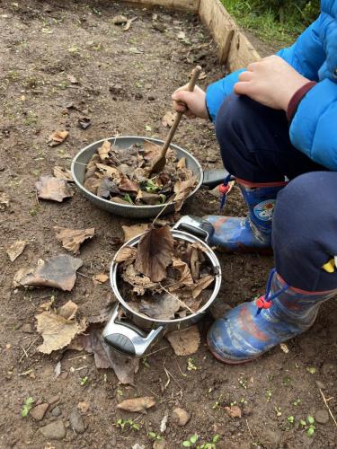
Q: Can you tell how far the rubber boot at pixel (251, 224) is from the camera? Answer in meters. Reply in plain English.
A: Somewhere near 1.148 m.
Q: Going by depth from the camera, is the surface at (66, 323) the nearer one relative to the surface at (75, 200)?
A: yes
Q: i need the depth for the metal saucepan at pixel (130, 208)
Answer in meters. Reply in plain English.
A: It's roughly 1.167 m from the lens.
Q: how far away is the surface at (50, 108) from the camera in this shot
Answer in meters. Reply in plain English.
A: I'd estimate 1.478 m.
